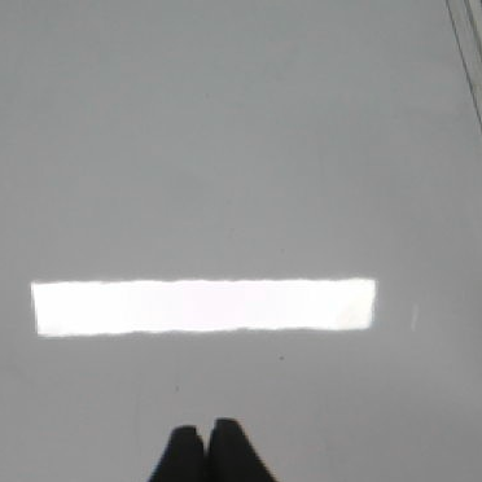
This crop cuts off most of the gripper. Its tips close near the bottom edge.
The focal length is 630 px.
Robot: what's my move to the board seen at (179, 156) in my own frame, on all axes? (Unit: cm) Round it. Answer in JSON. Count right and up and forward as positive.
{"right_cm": -1, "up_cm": 3, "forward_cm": 22}
